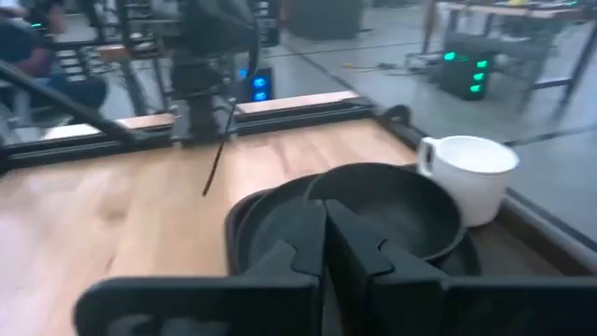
* **the thin handle along-axis offset from the fingertips:** 299 mm
* **the thin handle left or right of hand:** right
